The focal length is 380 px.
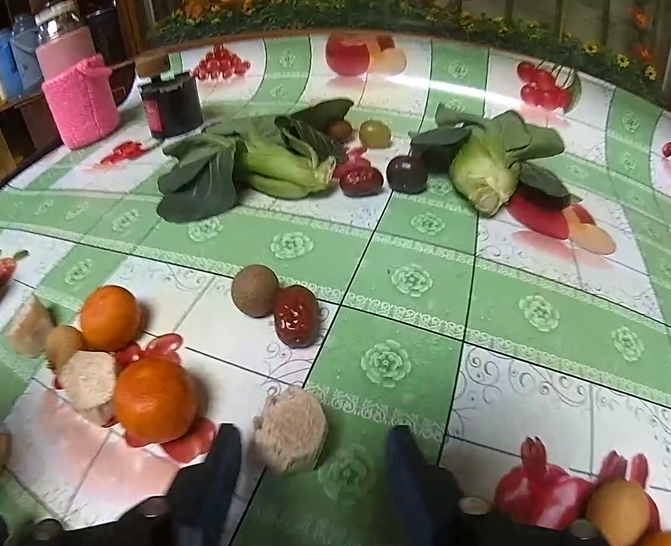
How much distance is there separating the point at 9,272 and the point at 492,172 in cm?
34.3

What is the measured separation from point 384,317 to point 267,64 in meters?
0.383

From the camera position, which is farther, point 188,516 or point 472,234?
point 472,234

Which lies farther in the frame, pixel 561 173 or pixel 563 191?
pixel 561 173

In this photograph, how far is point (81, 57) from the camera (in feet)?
1.008

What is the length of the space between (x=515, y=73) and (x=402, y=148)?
0.169 metres

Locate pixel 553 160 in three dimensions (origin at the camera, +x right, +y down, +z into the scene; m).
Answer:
(0.206, -0.114, 0.311)

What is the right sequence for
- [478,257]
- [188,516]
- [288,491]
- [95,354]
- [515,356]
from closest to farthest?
1. [188,516]
2. [288,491]
3. [95,354]
4. [515,356]
5. [478,257]

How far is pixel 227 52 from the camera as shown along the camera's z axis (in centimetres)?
42.2

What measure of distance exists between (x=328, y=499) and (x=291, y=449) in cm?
2.4

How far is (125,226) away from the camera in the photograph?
0.766 ft

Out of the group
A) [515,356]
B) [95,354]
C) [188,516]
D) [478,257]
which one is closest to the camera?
[188,516]

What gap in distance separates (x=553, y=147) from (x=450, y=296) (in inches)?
6.65

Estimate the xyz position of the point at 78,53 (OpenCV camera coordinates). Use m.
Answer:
(-0.273, -0.260, 0.303)

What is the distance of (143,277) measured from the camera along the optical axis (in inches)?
7.68

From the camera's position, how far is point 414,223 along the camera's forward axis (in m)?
0.225

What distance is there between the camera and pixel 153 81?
12.54 inches

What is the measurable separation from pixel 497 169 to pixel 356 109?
0.643ft

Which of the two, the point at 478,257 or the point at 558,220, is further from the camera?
the point at 558,220

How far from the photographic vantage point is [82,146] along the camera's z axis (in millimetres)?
368

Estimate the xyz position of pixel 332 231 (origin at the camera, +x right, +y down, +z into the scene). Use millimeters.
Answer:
(-1, -24, 218)

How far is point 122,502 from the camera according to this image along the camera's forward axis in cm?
10.7

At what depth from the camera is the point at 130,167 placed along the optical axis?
305mm
